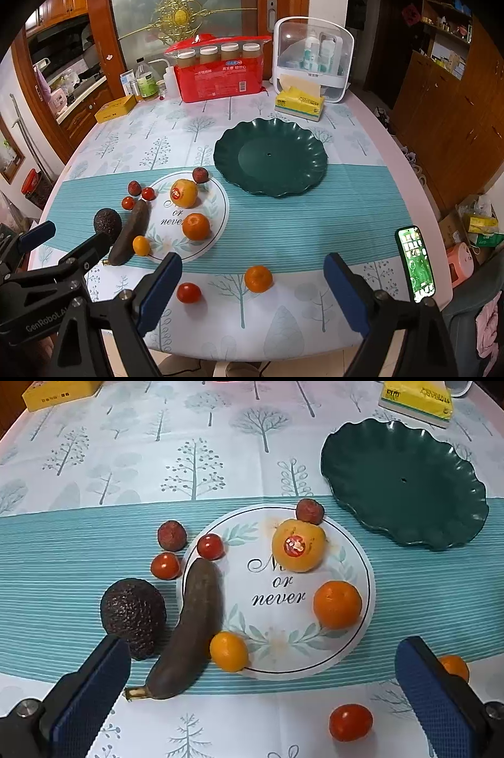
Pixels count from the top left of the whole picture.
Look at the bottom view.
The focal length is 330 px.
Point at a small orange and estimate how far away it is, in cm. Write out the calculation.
Position in the image: (229, 652)
Edge pixels: (210, 651), (247, 651)
Size in the image = 247 − 210 = 37 px
Physical size ≈ 3.1 cm
Depth = focal length × physical size / size in the image = 330 × 3.1 / 37 = 27.6 cm
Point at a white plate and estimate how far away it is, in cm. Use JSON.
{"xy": [287, 646], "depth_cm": 28.8}
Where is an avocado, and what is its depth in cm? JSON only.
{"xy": [133, 617], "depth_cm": 24.8}
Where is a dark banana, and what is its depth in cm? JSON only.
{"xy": [191, 632], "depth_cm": 26.3}
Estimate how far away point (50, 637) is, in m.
0.284
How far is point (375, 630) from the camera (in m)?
0.294
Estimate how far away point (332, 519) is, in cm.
37.3
